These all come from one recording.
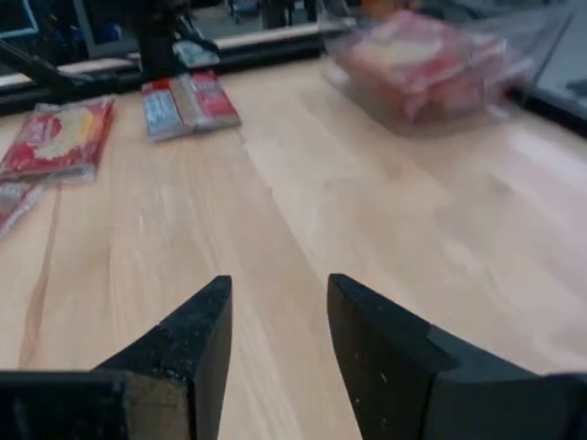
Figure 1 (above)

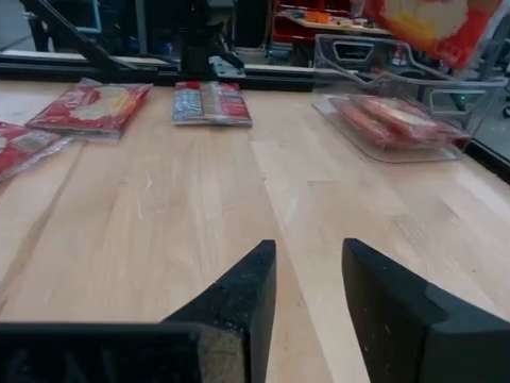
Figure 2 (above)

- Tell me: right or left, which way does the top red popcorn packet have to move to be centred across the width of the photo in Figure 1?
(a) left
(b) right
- (b)
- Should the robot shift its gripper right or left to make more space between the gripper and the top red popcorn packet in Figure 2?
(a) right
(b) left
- (b)
